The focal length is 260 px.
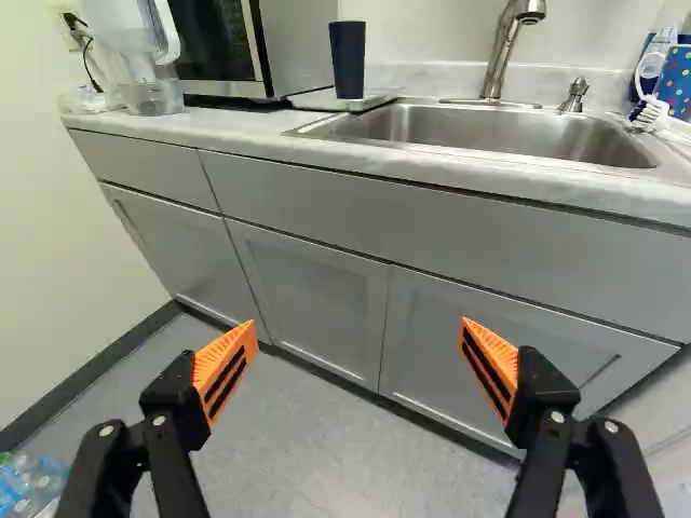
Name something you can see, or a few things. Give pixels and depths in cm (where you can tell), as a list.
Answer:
- dotted blue container (676, 83)
- grey doors (312, 303): 70.9 cm
- dark blue cup (348, 59): 61.6 cm
- sink (487, 126): 68.8 cm
- floor (323, 458): 80.8 cm
- small pump (573, 94): 60.4 cm

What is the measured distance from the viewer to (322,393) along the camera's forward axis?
0.963 metres

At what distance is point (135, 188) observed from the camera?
0.770 meters

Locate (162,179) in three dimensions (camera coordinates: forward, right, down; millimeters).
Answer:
(674, -508, -235)

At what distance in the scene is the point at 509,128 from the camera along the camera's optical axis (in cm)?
66.9

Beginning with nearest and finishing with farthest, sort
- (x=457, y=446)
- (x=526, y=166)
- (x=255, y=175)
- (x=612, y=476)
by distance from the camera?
(x=612, y=476)
(x=526, y=166)
(x=255, y=175)
(x=457, y=446)

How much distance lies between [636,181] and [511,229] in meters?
0.136

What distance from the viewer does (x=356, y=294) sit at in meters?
0.598

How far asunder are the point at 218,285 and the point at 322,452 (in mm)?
654

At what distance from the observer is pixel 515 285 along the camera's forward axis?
414 mm

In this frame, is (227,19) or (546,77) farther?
(546,77)

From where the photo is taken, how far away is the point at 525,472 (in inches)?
3.40

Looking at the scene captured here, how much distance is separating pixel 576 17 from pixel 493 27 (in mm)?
190

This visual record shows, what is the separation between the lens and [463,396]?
2.247 ft

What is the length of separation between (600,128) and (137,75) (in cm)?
109.1

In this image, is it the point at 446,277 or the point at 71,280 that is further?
the point at 71,280

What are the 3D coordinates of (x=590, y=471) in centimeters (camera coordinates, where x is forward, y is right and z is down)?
(10.0, 9.4, 8.1)

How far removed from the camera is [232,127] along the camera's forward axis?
1.751 feet
